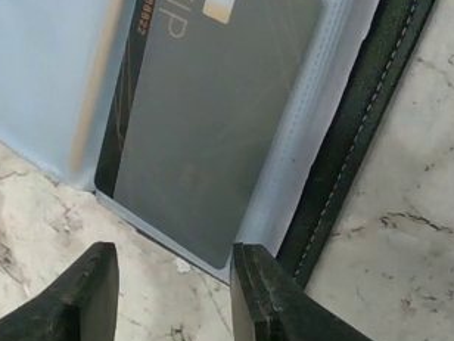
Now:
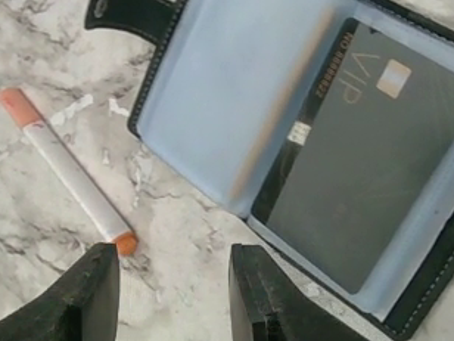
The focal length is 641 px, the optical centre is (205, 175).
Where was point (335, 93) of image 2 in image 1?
[158, 27]
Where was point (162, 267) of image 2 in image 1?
[24, 257]
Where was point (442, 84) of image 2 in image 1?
out of view
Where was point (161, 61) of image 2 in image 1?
out of view
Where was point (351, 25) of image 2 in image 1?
out of view
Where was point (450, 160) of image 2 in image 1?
[299, 93]
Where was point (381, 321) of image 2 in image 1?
hidden
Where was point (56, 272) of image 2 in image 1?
out of view
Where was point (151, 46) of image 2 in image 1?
out of view
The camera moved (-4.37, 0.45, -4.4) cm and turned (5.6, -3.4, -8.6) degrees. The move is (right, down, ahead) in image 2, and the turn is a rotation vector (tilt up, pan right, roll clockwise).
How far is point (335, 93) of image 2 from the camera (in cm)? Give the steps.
Same point in image 1: (158, 27)
Lens distortion: small
Corrected for the turn = (158, 27) rotated by (-5.6, 3.4, 8.6) degrees = (214, 89)
Disparity in x = 214 - 335 = -121 px
Pixels from centre = 214 - 205 = 9 px
Depth = (focal length * move right - pixels from centre * move ahead) / disparity = (641 * (-4.37) - 9 * (-4.4)) / (-121) = (-2801.17 - (-39.6)) / (-121) = -2761.57 / (-121) = 22.8 cm
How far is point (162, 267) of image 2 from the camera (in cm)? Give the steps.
Same point in image 1: (24, 257)
Lens distortion: small
Corrected for the turn = (24, 257) rotated by (-5.6, 3.4, 8.6) degrees = (47, 294)
Disparity in x = 47 - 162 = -115 px
Pixels from centre = 47 - 205 = -158 px
Depth = (focal length * move right - pixels from centre * move ahead) / disparity = (641 * (-4.37) - (-158) * (-4.4)) / (-115) = (-2801.17 - 695.2) / (-115) = -3496.37 / (-115) = 30.4 cm
